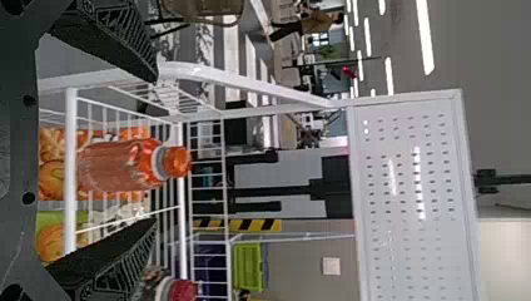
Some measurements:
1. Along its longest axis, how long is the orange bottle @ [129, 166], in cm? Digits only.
13.6
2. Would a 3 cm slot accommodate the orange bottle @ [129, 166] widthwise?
no
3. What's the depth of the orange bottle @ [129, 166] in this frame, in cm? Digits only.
31.2
